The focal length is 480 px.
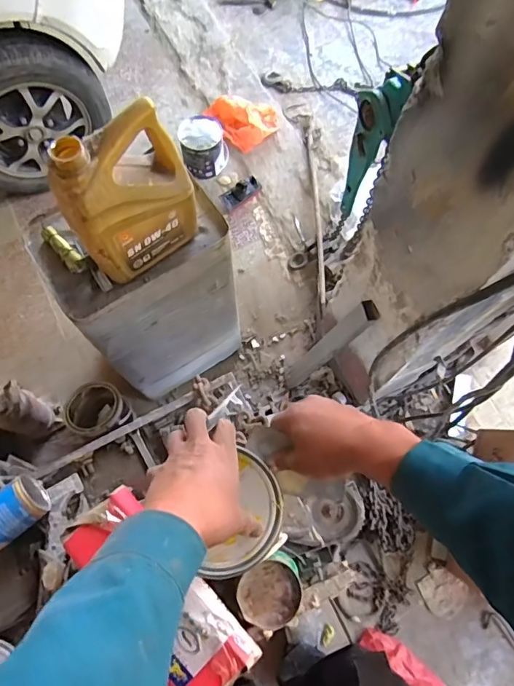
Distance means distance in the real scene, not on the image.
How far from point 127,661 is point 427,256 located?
669 mm

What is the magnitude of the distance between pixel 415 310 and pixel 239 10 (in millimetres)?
1873

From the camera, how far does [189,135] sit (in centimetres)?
166.1

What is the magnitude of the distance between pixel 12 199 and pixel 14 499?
1461mm

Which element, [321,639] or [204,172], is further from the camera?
[204,172]

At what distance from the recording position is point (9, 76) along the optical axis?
1.295 metres

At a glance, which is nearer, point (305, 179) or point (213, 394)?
point (213, 394)

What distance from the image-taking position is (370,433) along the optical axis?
456mm

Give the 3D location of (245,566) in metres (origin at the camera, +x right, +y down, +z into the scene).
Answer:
(-0.013, 0.250, 0.531)

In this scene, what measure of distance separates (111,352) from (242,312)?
625 mm

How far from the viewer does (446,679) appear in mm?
1224

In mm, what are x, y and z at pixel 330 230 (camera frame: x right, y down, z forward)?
(254, -386, 1634)

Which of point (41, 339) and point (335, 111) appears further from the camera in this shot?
point (335, 111)

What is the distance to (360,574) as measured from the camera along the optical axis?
1.304 metres

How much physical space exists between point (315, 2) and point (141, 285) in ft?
6.071

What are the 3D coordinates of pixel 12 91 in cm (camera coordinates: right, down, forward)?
(-71.1, -73.0, 138.2)

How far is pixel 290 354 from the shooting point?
151.3 cm

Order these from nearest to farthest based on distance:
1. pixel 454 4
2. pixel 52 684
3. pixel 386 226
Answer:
1. pixel 52 684
2. pixel 454 4
3. pixel 386 226

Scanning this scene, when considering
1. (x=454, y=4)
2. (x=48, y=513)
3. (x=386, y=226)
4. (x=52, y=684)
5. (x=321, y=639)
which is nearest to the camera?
(x=52, y=684)

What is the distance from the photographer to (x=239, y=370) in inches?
58.83

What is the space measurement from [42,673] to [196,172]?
5.371 feet

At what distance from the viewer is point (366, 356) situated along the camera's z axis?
1185 mm

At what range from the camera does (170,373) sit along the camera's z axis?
131.8 cm
